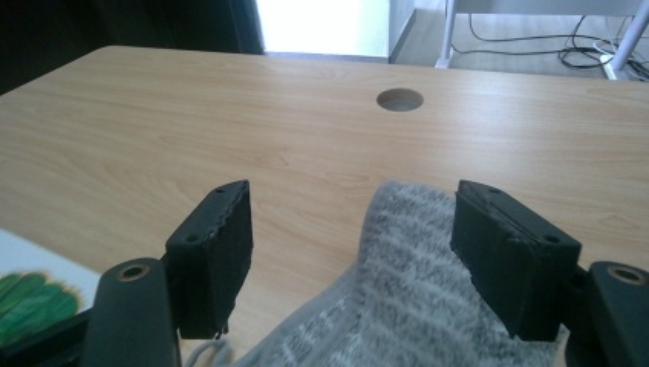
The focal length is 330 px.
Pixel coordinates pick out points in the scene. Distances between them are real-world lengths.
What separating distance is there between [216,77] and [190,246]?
1.399ft

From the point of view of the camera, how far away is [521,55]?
163.1 centimetres

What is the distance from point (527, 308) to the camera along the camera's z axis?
2.69 inches

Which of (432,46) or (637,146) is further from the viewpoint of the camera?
(432,46)

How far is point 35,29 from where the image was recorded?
1.050 m

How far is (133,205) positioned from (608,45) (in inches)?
86.07

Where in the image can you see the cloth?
(398, 306)

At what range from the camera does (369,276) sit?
0.163 m

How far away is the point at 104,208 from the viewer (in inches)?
10.93

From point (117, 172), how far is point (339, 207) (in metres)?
0.218

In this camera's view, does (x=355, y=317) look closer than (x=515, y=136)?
Yes

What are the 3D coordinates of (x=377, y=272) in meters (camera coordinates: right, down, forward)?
(0.026, 0.043, 0.160)

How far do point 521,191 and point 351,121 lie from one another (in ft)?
0.539

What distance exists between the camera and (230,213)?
8.1cm

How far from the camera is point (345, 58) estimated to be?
177.9 centimetres

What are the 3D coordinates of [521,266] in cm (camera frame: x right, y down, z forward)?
(4.2, 1.7, 6.9)

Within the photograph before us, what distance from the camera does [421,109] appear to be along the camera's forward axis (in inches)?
13.39

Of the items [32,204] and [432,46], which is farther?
[432,46]
